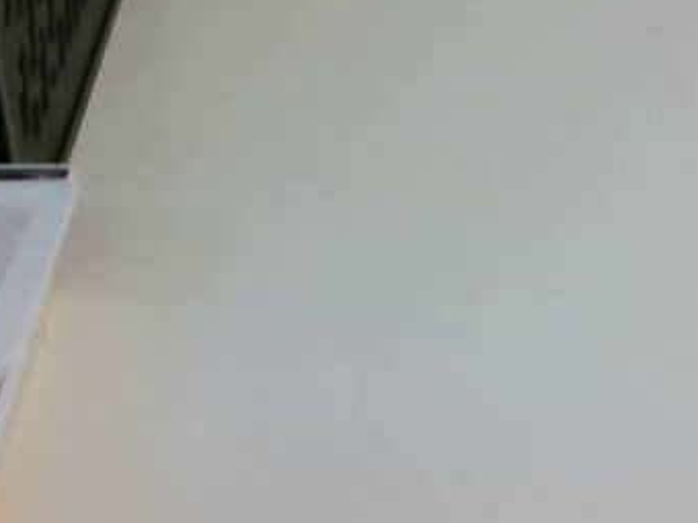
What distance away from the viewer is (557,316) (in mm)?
373

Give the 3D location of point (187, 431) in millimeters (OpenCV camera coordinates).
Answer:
(-43, 46, 336)

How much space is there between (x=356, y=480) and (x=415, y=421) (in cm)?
2.7

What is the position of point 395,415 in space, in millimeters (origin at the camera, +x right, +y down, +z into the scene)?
(13, 42, 342)

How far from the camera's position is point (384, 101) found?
46.1 cm

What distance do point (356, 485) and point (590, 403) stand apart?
72mm

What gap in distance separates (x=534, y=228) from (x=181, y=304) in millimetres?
118

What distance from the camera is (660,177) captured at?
16.87 inches

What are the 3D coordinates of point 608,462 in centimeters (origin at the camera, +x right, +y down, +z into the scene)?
(6.9, 5.4, 33.1)

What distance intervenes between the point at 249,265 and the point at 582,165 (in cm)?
12.6

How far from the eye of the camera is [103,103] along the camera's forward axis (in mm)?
456

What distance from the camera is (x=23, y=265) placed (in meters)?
0.309

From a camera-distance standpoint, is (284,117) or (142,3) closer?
(284,117)

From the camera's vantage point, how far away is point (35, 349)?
14.08 inches

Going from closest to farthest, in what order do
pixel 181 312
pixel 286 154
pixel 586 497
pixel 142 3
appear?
pixel 586 497 → pixel 181 312 → pixel 286 154 → pixel 142 3

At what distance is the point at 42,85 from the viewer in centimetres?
39.7

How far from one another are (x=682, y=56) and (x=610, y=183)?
94 millimetres

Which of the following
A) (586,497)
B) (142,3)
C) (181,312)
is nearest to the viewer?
(586,497)

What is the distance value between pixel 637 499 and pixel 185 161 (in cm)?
19.5

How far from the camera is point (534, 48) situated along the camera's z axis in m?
0.491

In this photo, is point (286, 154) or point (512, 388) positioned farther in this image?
point (286, 154)

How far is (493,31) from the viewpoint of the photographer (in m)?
0.500

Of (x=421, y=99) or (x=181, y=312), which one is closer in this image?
(x=181, y=312)
